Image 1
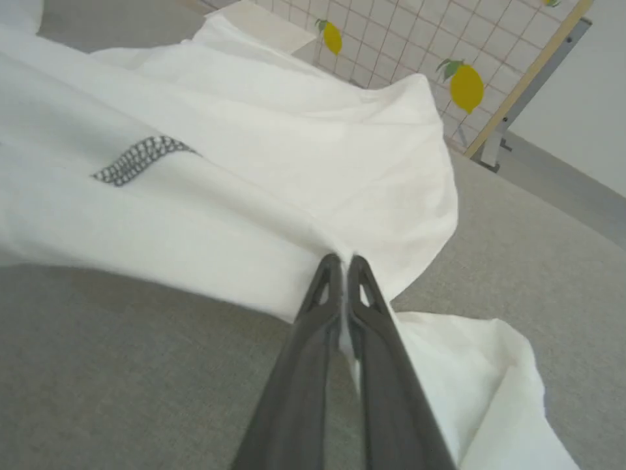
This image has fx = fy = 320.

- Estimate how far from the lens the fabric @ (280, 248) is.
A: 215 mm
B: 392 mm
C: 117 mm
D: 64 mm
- C
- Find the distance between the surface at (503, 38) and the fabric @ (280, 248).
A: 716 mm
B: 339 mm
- A
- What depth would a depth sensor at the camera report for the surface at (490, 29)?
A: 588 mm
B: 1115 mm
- A
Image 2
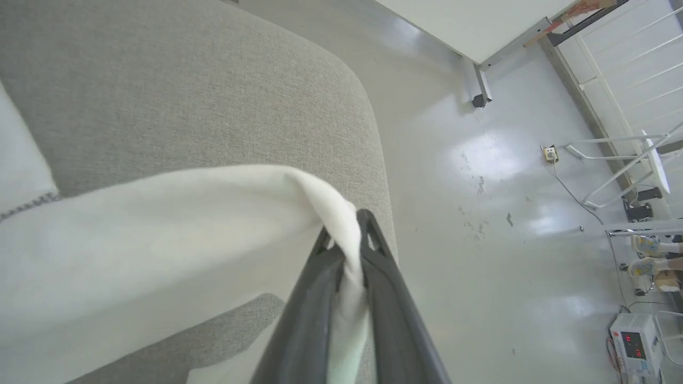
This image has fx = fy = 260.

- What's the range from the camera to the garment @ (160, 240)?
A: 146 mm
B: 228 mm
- A
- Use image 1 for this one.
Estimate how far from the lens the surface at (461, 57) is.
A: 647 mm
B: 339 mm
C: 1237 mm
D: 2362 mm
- A
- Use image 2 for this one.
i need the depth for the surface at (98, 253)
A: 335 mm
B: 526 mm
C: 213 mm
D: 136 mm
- D
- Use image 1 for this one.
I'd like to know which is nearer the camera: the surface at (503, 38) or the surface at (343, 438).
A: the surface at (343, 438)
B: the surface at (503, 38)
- A
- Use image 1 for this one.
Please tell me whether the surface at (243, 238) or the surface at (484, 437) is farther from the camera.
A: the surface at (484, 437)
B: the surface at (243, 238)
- A
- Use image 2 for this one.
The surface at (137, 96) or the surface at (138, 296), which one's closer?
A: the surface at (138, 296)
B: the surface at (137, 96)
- A
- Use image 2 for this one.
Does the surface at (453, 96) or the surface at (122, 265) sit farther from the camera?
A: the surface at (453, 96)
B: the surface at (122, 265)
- A
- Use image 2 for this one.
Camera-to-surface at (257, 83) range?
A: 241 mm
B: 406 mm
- A
